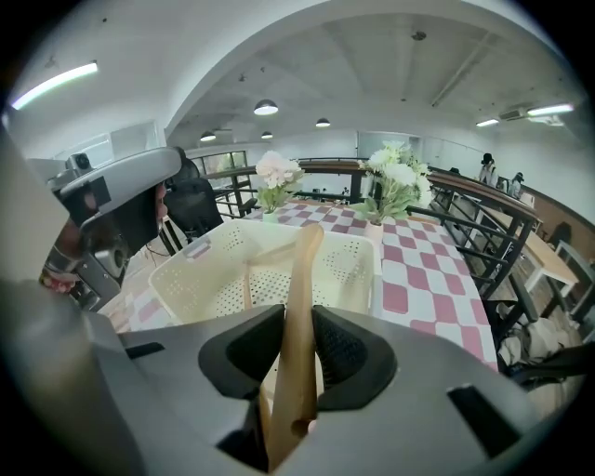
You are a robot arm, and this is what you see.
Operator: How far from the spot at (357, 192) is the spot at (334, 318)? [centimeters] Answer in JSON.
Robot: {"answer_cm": 88.7}
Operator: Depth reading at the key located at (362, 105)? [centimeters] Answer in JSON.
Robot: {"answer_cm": null}
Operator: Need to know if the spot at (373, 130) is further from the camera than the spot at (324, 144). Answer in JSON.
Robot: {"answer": false}
